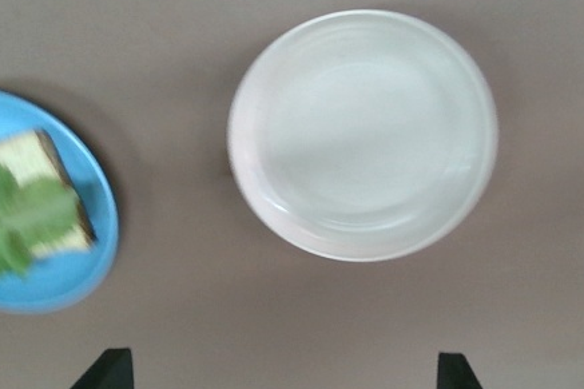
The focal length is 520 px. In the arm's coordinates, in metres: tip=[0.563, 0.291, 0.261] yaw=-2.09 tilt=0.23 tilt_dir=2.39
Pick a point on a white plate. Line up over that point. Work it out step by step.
White plate: at (361, 133)
Going straight down, the gripper lands at: (323, 138)
Error right in the image ≈ 0.030 m
Error up in the image ≈ 0.003 m
Image right, in the arm's axes = (cos(yaw), sin(yaw)) = (cos(-2.09), sin(-2.09)) = (-0.496, -0.868)
Image up, in the arm's axes = (-sin(yaw), cos(yaw)) = (0.868, -0.496)
Move = error right × image right + error up × image up = 0.030 × (-0.496, -0.868) + 0.003 × (0.868, -0.496) = (-0.012, -0.028) m
New position = tip + move = (0.563, 0.291) + (-0.012, -0.028) = (0.551, 0.263) m
Length of the move = √((-0.012)² + (-0.028)²) = 0.030 m
Lined up to begin with (within 0.02 m)? 0.030 ≥ 0.02, so no
